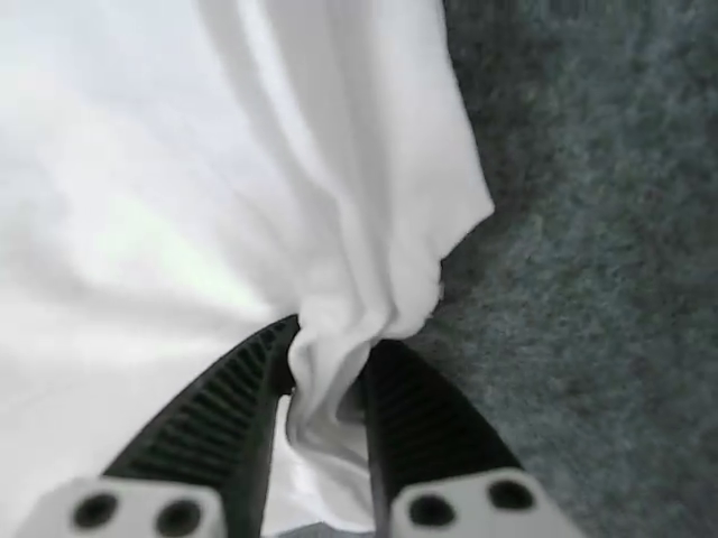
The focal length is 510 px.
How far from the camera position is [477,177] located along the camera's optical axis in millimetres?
97

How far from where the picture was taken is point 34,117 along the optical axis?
99mm

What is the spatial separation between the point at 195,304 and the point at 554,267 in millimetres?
80

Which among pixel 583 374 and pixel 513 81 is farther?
pixel 583 374

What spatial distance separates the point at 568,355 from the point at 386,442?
56 mm

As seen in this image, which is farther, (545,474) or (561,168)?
(545,474)

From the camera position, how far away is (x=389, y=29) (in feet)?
0.280

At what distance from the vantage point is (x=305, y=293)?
0.114m

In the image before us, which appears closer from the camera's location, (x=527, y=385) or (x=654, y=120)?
(x=654, y=120)

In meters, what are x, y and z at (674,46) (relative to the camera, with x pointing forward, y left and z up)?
(0.090, -0.057, 0.038)

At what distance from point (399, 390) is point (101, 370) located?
3.04 inches

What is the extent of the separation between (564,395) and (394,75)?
0.291ft

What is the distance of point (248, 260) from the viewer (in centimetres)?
11.1

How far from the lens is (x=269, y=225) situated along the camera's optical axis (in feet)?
0.349

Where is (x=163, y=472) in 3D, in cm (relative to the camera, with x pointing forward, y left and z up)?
(8.1, 3.0, -3.3)

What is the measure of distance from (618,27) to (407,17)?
0.037 metres

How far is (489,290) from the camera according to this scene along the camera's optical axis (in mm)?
115

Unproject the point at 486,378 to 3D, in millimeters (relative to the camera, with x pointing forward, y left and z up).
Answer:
(126, -33, -29)

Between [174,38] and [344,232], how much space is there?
0.047 m

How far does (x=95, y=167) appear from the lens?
0.104 metres

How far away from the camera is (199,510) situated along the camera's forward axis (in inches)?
2.87
